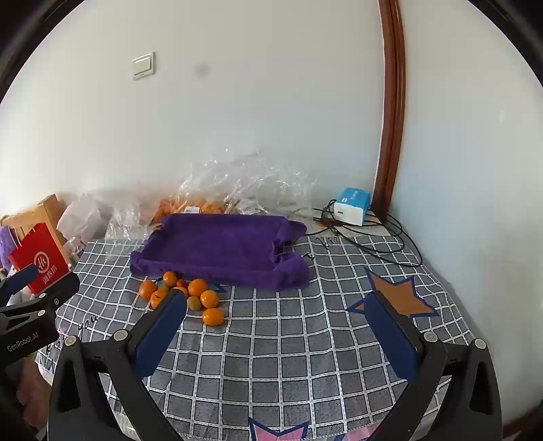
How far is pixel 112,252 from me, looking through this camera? about 45.3 centimeters
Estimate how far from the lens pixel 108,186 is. about 62.2 centimeters
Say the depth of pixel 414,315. about 30.4 centimeters
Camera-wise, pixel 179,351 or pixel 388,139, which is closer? pixel 179,351
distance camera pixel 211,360 about 26.4 centimeters
